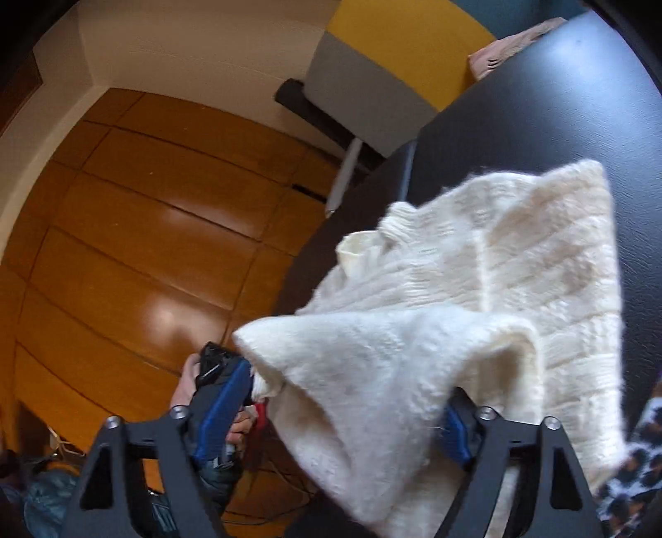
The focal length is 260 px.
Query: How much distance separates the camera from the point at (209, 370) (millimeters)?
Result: 352 millimeters.
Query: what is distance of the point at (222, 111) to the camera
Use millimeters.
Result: 1371 millimeters.
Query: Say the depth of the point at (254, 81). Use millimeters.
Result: 1102 millimeters.
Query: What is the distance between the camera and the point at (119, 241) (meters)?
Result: 1.054 meters.
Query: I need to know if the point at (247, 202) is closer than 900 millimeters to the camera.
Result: No.
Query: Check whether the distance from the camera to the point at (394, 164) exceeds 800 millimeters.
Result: No.
